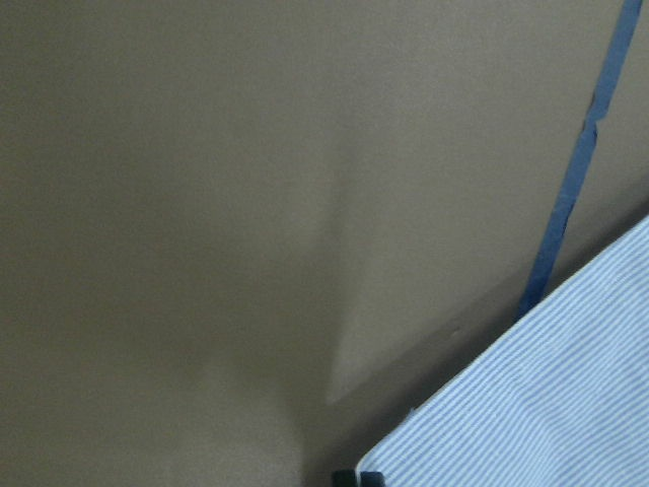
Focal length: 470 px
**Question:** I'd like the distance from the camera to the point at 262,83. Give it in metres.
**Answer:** 0.153 metres

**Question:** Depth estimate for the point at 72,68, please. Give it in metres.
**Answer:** 0.136 metres

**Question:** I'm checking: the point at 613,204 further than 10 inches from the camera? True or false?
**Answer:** False

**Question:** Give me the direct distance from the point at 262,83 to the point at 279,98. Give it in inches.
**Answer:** 0.3 inches

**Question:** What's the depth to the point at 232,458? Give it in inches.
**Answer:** 6.3 inches

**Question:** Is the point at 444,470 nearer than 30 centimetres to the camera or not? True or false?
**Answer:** True

